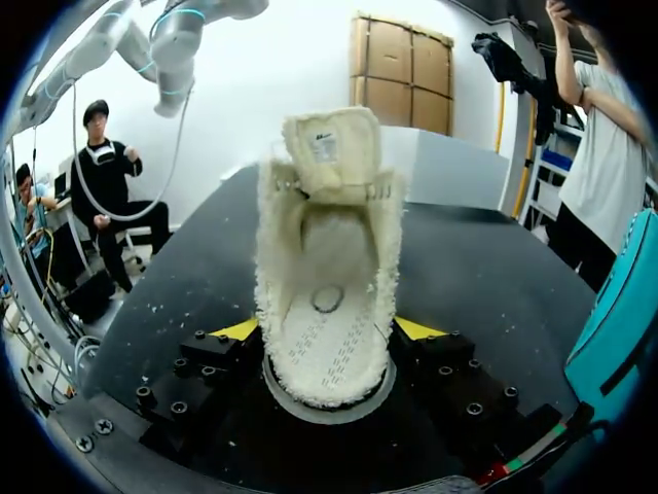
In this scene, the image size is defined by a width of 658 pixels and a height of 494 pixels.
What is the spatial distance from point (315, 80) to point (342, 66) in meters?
0.23

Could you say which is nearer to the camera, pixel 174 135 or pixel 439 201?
pixel 439 201

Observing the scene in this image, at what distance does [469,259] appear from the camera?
0.750 feet

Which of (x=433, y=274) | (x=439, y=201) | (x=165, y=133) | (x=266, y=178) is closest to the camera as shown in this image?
(x=266, y=178)

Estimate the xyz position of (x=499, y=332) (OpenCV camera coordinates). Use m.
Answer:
(0.145, 0.076, 0.130)

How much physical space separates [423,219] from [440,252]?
0.10 meters

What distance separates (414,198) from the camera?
0.39 metres

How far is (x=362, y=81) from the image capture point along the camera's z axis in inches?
44.05

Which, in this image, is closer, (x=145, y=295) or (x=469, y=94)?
(x=145, y=295)

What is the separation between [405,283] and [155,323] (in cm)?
21.9

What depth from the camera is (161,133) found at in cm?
117.8

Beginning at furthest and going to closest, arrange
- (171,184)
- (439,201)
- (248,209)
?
(171,184), (439,201), (248,209)

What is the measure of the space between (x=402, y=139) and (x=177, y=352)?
46.9 cm

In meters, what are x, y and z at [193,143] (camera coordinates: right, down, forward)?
(-1.024, -0.760, 1.298)

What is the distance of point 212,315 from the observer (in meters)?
0.14

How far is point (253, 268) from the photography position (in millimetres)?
197

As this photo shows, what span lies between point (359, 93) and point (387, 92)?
7.69 inches

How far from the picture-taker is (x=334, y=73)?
1.18 metres

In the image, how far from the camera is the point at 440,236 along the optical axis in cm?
27.8

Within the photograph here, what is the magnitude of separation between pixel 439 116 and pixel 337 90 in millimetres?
774

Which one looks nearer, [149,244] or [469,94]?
[469,94]

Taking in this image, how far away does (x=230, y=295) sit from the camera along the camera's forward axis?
16.2 centimetres

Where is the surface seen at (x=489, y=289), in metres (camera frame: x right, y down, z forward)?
(0.171, 0.049, 0.179)
